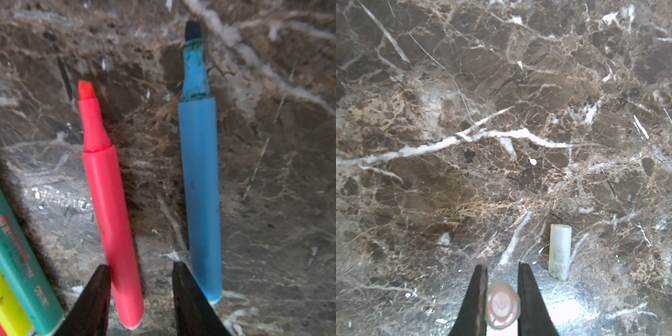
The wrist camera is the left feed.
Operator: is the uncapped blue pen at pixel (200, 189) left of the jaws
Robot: no
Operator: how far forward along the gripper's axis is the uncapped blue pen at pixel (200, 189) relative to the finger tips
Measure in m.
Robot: around 0.007 metres
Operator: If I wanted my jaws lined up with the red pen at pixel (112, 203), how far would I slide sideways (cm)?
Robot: 1.3 centimetres to the left
